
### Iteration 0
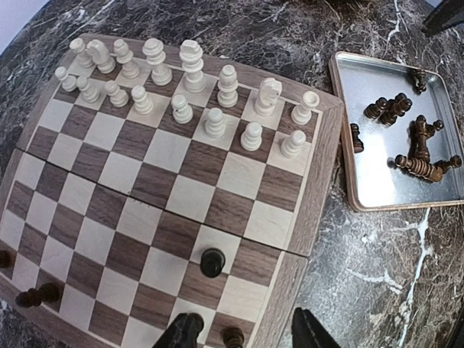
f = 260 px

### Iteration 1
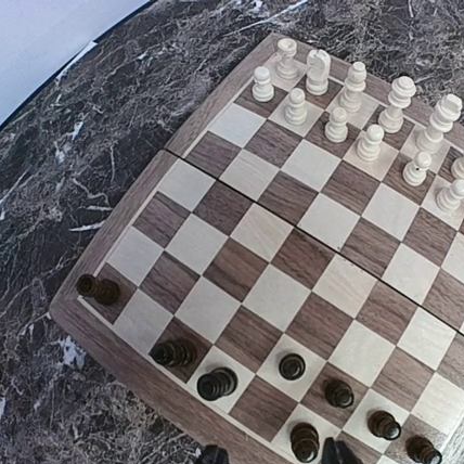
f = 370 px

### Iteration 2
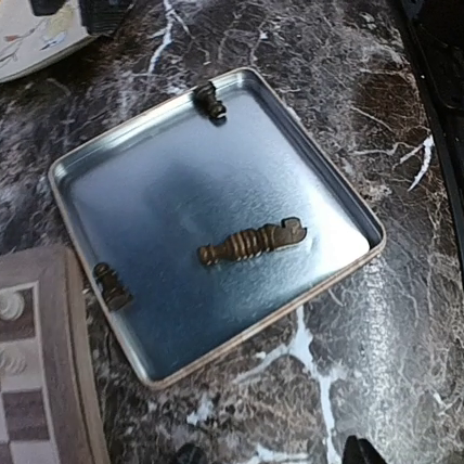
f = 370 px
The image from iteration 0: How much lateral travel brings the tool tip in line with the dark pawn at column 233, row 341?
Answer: Left by 0.6 cm.
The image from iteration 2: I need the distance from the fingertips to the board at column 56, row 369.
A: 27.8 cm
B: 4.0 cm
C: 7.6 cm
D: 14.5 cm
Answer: D
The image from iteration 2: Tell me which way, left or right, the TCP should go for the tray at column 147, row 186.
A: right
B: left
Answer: B
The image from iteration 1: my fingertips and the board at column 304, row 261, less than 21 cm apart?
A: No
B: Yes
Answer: B
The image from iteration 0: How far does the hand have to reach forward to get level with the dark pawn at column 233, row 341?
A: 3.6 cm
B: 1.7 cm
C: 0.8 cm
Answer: A
